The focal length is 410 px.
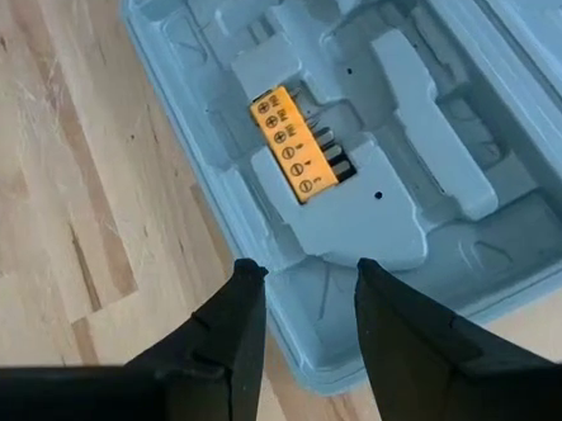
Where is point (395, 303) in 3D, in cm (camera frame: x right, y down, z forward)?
(2.2, 1.8, 7.8)

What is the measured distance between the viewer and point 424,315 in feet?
0.241

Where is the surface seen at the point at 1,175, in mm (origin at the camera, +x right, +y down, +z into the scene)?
(-158, -20, 230)

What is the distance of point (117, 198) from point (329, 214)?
112 mm

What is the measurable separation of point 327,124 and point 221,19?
0.257 ft

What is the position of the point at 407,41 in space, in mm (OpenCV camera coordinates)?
(50, -67, 164)

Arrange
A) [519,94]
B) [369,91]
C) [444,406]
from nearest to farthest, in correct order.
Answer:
[444,406], [519,94], [369,91]

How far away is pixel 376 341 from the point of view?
0.086 m

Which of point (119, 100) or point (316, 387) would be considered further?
point (119, 100)

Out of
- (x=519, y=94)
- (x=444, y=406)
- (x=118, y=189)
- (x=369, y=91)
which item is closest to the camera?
(x=444, y=406)

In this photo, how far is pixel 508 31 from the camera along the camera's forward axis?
0.488 feet

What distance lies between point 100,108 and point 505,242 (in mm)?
202

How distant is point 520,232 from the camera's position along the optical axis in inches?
5.72

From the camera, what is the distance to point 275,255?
0.165 meters

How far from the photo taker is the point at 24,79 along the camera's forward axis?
23.6cm

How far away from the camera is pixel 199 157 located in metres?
0.170

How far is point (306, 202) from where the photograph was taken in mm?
166

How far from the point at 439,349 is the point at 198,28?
0.634 ft

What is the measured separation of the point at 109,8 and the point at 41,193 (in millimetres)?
109

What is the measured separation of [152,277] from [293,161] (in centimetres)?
8.9

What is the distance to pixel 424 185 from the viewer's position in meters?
0.158

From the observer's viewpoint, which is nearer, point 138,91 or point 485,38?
point 485,38

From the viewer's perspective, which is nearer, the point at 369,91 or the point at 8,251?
the point at 369,91
